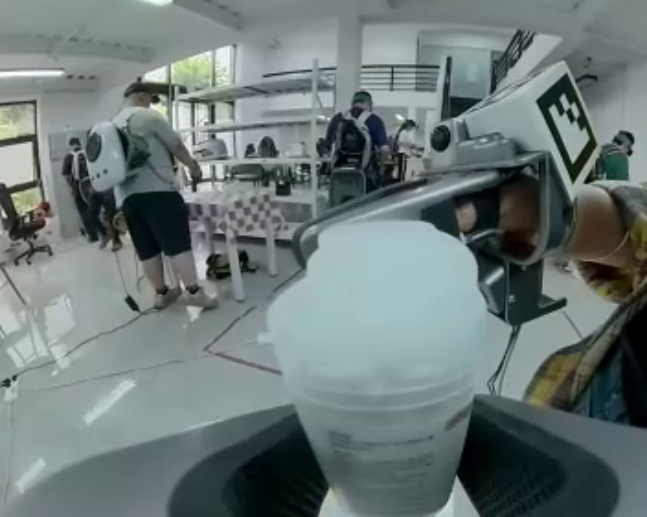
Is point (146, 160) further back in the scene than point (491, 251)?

Yes.

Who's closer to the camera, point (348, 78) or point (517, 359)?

point (517, 359)

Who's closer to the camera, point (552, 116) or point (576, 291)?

point (552, 116)

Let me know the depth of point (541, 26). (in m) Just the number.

1.84

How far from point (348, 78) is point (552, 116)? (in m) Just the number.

3.25

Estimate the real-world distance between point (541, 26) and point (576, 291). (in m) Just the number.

2.86

